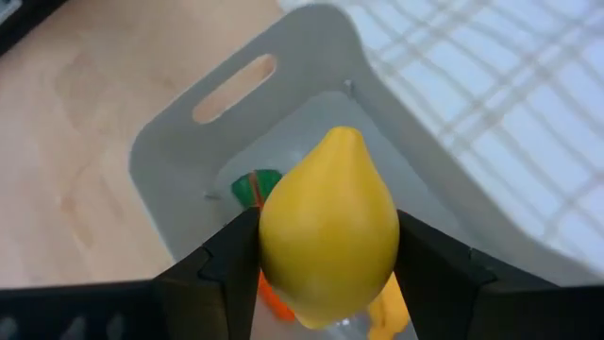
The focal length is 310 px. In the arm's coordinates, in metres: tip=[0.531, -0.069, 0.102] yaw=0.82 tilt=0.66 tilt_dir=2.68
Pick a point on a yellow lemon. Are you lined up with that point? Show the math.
Yellow lemon: at (329, 227)
Going straight down, the gripper lands at: (332, 226)
Gap right in the image ~ 0.003 m
Gap up in the image ~ -0.004 m
Image right, in the arm's axes = (cos(yaw), sin(yaw)) = (cos(0.82), sin(0.82)) = (0.682, 0.731)
Image up, in the arm's axes = (-sin(yaw), cos(yaw)) = (-0.731, 0.682)
Move = gap right * image right + gap up * image up = 0.003 * (0.682, 0.731) + (-0.004) * (-0.731, 0.682) = (0.005, -0.001) m
New position = tip + move = (0.531, -0.069) + (0.005, -0.001) = (0.536, -0.070) m
Distance to move = sqrt(0.005**2 + (-0.001)**2) = 0.005 m
Lined up (within 0.02 m)? 0.005 < 0.02, so yes
